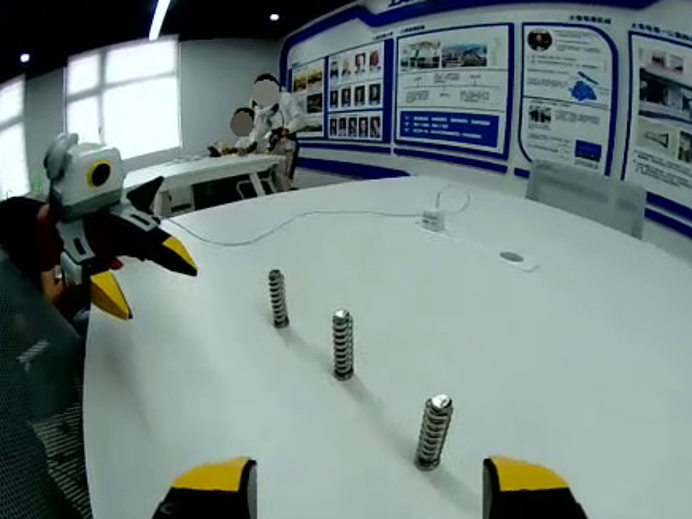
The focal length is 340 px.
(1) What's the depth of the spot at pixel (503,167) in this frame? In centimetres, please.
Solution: 219.7 centimetres
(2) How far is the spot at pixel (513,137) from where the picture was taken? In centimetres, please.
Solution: 204.8 centimetres
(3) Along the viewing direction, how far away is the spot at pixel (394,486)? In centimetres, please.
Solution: 16.4 centimetres
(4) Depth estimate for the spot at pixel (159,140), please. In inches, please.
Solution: 150.7 inches
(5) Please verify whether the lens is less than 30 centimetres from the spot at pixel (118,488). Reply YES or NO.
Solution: YES
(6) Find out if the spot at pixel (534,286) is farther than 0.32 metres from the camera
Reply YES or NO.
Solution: YES
